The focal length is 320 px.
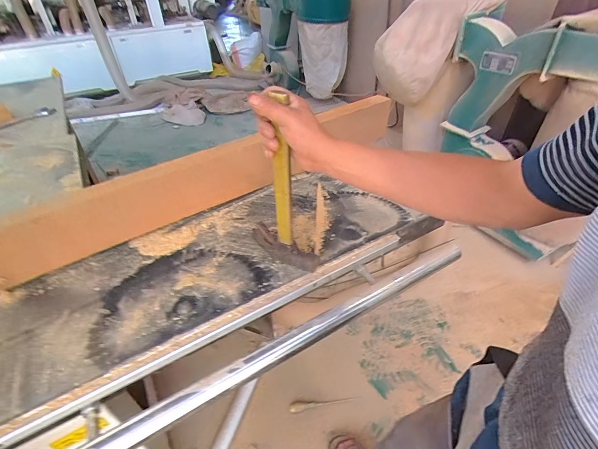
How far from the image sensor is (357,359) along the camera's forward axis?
4.443 feet

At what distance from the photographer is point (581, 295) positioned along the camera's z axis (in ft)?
0.818

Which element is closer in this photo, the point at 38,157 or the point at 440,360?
the point at 38,157

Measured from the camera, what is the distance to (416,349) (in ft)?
4.522

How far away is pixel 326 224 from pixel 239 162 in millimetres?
244

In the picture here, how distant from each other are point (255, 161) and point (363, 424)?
102.1cm

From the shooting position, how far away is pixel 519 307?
1.498 m

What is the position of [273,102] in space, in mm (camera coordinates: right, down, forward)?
(-34, -163, 434)

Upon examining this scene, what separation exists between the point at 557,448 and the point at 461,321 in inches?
55.03

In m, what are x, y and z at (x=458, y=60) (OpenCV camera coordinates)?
(0.801, -0.818, 1.625)

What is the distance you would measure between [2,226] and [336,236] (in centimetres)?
59.8

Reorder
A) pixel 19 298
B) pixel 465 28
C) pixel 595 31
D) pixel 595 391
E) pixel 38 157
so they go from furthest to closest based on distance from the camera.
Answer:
pixel 465 28, pixel 595 31, pixel 38 157, pixel 19 298, pixel 595 391

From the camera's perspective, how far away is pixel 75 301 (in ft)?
1.918

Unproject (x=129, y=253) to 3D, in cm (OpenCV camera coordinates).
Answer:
(-35.5, 6.0, 67.9)

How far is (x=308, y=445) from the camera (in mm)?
1136

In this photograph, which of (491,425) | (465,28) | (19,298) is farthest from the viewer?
(465,28)

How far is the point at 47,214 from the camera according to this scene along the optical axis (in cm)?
58.0

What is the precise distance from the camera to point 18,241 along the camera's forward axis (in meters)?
0.570

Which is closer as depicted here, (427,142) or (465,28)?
(465,28)

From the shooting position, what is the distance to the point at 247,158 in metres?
0.750

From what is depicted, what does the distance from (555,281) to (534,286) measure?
127mm

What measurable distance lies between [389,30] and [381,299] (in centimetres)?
160.6

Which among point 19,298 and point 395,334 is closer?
point 19,298
